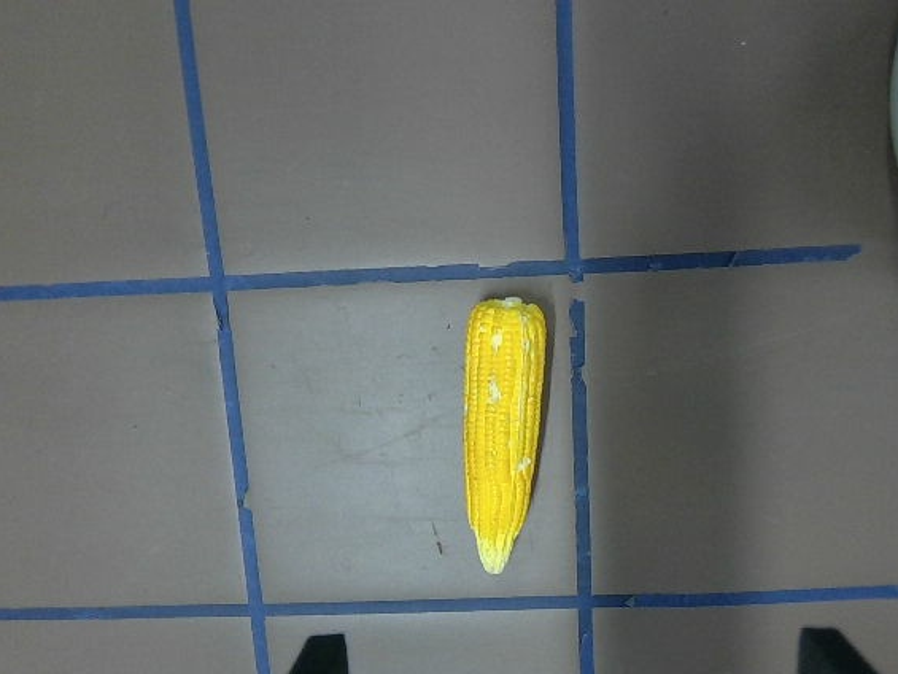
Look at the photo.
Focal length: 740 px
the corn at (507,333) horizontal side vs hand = Left.
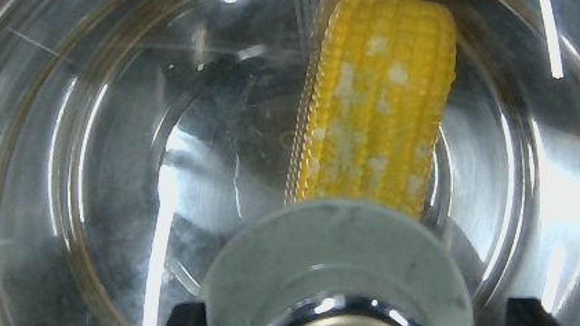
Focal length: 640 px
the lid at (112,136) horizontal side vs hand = Left.
